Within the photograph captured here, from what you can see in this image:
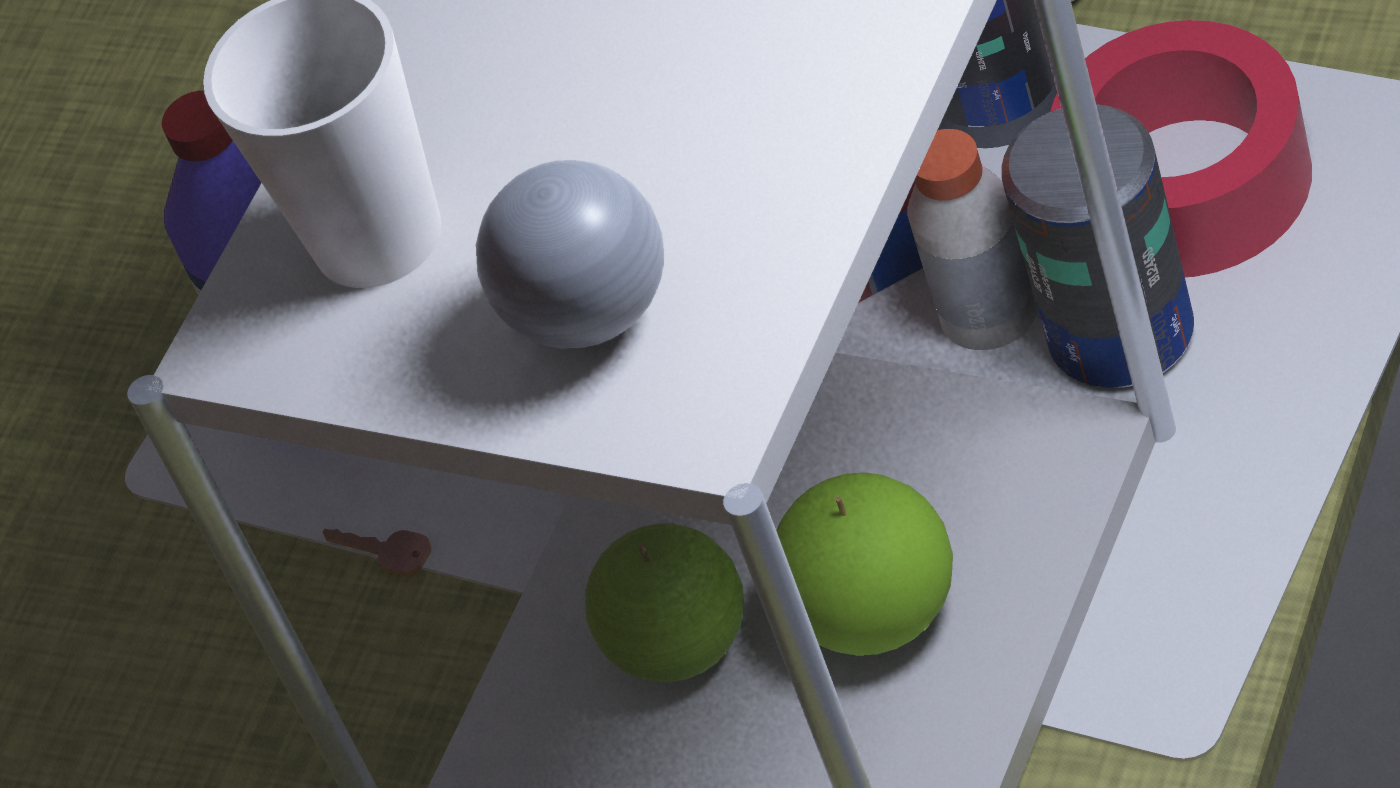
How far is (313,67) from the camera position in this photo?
1.57 metres

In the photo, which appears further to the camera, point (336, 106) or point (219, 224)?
point (219, 224)

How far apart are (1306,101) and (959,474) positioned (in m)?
0.26

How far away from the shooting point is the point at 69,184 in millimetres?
2150

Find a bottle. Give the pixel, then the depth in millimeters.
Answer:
[969,246], 1886 millimeters

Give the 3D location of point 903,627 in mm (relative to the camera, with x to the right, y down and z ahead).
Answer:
(84, 97, 1791)

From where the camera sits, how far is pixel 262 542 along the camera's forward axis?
6.476 ft

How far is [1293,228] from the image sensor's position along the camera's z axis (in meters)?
1.94

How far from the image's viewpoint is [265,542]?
1973 mm

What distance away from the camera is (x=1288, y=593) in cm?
182.1

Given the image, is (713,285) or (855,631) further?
(855,631)

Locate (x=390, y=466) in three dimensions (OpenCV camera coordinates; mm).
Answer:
(-142, 33, 1981)

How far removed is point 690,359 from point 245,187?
423 millimetres

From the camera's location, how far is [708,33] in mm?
1628

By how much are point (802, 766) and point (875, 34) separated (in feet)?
1.14

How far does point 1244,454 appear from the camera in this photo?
6.134ft

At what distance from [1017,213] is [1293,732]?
112.7cm
